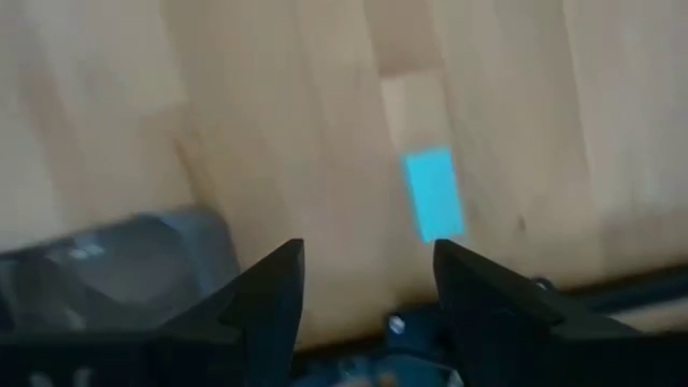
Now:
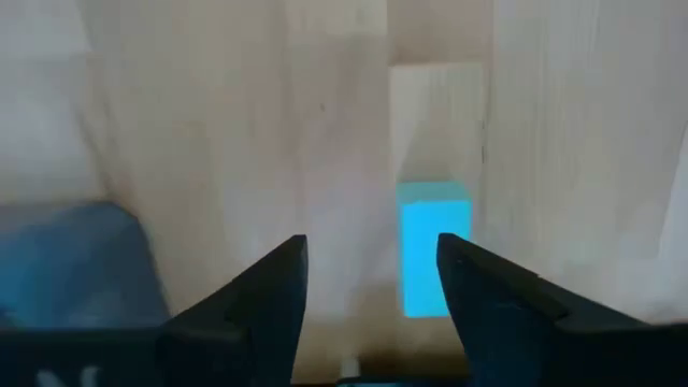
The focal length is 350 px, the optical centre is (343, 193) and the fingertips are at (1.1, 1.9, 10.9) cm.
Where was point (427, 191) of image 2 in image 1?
[419, 152]
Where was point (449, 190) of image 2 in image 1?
[435, 150]
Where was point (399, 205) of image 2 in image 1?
[402, 164]
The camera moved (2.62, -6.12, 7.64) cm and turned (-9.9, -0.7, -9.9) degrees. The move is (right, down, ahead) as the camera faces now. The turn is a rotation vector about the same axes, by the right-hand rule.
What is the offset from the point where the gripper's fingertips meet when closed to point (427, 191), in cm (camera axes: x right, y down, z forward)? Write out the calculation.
In image 1: (419, 152)
Lens distortion: small
With the camera's turn undone = (419, 152) rotated by (9.9, 0.7, 9.9) degrees = (438, 104)
Shift in y = 104 − 191 = -87 px
Pixels from centre = 104 − 193 = -89 px
Depth = (focal length × move down − pixels from centre × move ahead) ÷ shift = (350 × (-6.12) − (-89) × 7.64) ÷ (-87) = (-2142 − (-679.96)) ÷ (-87) = -1462.04 ÷ (-87) = 16.8 cm
Right of the camera = (x − centre x) × depth ÷ focal length = (427 − 343) × 16.8 ÷ 350 = 4.0 cm
Down from the camera = (y − centre y) × depth ÷ focal length = (191 − 193) × 16.8 ÷ 350 = -0.1 cm
Offset = (right, down, depth) − fingertips = (4.0, -0.1, 16.8) − (1.1, 1.9, 10.9) = (2.9, -2.0, 5.9) cm
Between the fingers? no
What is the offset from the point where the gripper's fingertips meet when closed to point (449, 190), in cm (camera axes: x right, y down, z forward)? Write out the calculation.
In image 1: (435, 150)
Lens distortion: small
With the camera's turn undone = (435, 150) rotated by (9.9, 0.7, 9.9) degrees = (454, 104)
Shift in y = 104 − 190 = -86 px
Pixels from centre = 104 − 193 = -89 px
Depth = (focal length × move down − pixels from centre × move ahead) ÷ shift = (350 × (-6.12) − (-89) × 7.64) ÷ (-86) = (-2142 − (-679.96)) ÷ (-86) = -1462.04 ÷ (-86) = 17.0 cm
Right of the camera = (x − centre x) × depth ÷ focal length = (449 − 343) × 17.0 ÷ 350 = 5.1 cm
Down from the camera = (y − centre y) × depth ÷ focal length = (190 − 193) × 17.0 ÷ 350 = -0.1 cm
Offset = (right, down, depth) − fingertips = (5.1, -0.1, 17.0) − (1.1, 1.9, 10.9) = (4.0, -2.0, 6.1) cm
Between the fingers? no
